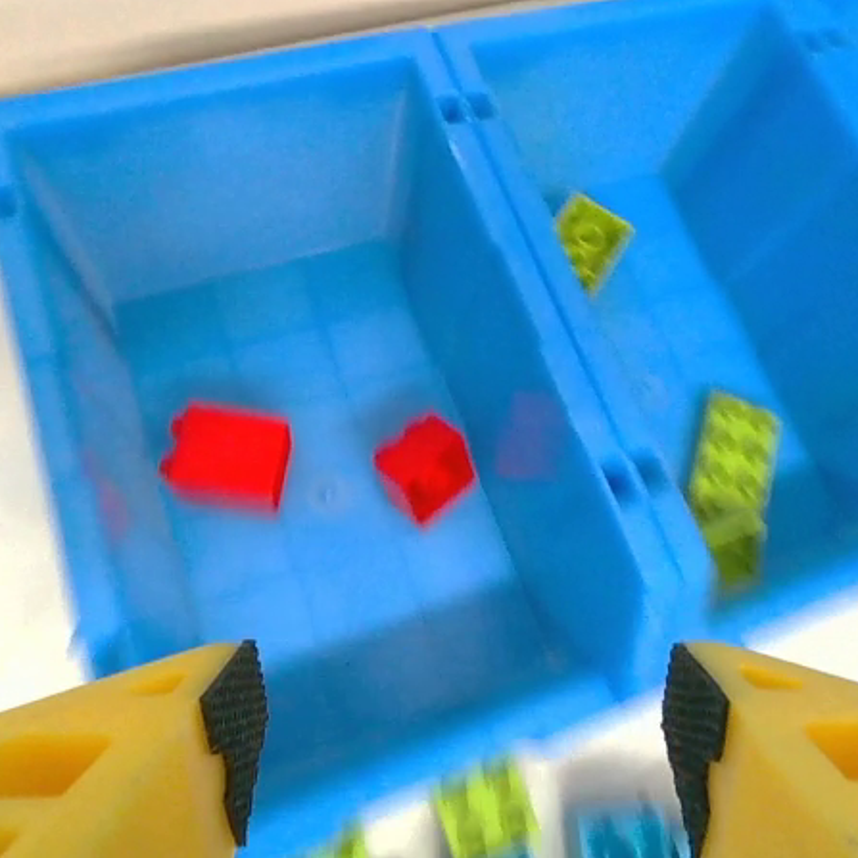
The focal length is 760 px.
To line up with the small red lego at (425, 467), the gripper should sidestep left.
Gripper direction (vertical, image) to get closer to the lime green brick at (484, 812): down.
